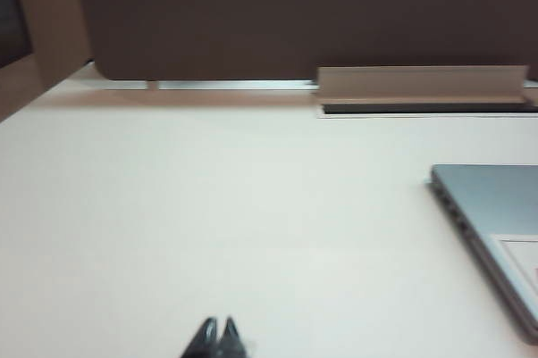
The side offset from the fingertips to the laptop works out to 22.9 centimeters right.
In the gripper's forward direction, the gap from the tips to the laptop measures 27.0 centimeters.
